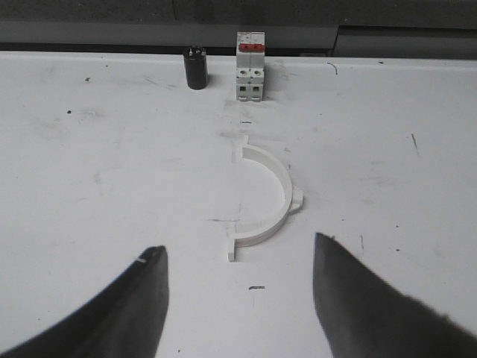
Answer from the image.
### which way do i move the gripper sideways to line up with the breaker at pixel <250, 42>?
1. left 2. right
2. right

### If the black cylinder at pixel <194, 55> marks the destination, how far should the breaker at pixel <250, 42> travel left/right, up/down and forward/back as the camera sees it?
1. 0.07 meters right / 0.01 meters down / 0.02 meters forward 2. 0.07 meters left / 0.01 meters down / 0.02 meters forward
2. 0.07 meters left / 0.01 meters down / 0.02 meters forward

